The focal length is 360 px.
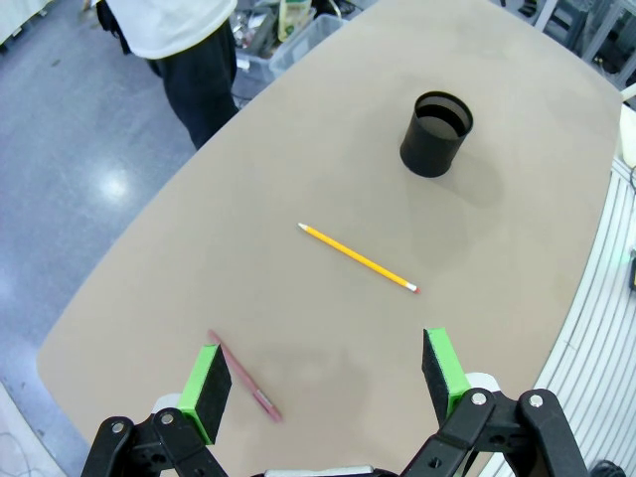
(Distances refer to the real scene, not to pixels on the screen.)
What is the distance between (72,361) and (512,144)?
2.577ft

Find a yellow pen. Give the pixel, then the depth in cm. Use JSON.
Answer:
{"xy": [358, 258], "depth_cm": 47.4}

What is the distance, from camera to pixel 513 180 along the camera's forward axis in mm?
517

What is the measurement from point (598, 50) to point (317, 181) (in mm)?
2441

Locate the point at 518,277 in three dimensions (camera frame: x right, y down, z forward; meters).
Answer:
(0.286, 0.046, 0.466)

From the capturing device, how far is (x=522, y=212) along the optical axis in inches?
19.66

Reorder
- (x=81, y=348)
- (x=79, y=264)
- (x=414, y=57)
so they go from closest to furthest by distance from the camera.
(x=81, y=348) < (x=414, y=57) < (x=79, y=264)

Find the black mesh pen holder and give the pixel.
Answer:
(437, 134)

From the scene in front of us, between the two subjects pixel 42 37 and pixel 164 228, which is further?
pixel 42 37

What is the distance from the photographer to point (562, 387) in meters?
0.525

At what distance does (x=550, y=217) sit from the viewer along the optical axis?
49.6 centimetres

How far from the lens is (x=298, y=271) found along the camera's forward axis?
473 mm

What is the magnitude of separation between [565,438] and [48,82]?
304.9cm

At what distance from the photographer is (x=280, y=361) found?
43.6 cm

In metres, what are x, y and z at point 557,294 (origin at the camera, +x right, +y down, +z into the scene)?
(0.356, 0.074, 0.456)

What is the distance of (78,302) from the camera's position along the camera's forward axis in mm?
459

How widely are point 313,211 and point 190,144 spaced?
4.638 feet

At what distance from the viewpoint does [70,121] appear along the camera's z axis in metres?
1.777

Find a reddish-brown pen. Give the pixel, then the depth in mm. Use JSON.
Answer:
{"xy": [243, 376], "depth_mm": 425}

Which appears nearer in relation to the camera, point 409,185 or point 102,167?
point 409,185
